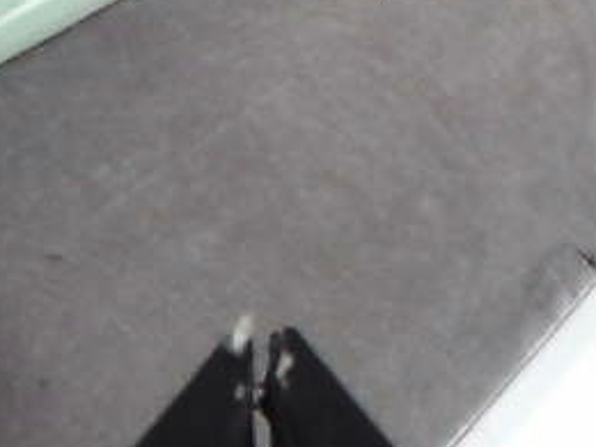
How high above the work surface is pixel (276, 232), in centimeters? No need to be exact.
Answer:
0 cm.
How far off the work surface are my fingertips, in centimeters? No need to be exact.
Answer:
23 cm.
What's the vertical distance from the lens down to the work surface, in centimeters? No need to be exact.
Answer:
35 cm.
